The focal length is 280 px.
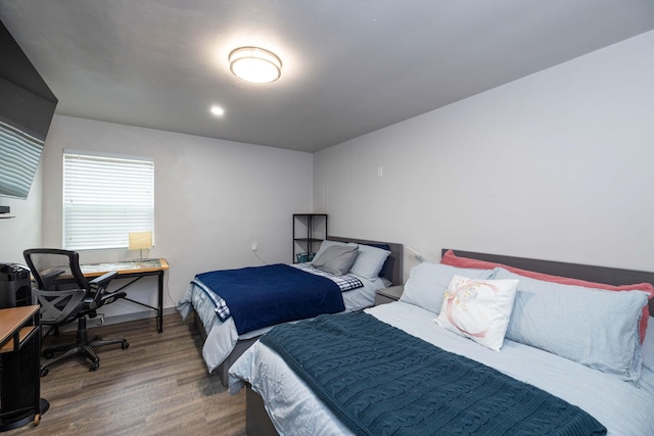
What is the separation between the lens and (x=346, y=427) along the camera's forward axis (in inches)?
38.8

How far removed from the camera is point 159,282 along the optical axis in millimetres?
3229

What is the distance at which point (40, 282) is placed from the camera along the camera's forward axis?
2.33 meters

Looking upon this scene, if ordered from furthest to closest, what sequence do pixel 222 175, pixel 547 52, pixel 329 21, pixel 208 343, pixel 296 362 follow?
pixel 222 175 → pixel 208 343 → pixel 547 52 → pixel 329 21 → pixel 296 362

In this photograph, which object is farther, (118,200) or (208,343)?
(118,200)

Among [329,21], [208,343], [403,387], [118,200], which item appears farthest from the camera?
[118,200]

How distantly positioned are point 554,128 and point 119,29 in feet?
9.57

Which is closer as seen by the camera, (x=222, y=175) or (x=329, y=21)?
(x=329, y=21)

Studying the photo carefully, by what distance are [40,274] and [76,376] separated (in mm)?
917

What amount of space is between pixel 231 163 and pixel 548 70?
12.1 feet

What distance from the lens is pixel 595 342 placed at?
134cm

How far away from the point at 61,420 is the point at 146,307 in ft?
6.06

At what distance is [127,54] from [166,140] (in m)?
1.92

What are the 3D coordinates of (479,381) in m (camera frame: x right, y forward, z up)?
(0.63, 1.16, -0.68)

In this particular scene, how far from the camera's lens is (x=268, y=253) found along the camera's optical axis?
4484mm

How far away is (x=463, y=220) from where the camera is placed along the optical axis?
8.52 feet

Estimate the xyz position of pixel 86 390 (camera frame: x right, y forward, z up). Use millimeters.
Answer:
(-1844, 2145, -1323)

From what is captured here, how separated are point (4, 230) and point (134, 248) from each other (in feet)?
3.75

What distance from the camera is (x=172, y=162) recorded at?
3707mm

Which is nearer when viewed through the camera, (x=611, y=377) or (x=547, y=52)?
(x=611, y=377)

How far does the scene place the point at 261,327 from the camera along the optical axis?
7.46 ft

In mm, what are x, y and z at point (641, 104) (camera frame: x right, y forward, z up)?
(1864, 1660, 673)

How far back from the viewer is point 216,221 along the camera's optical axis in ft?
13.2
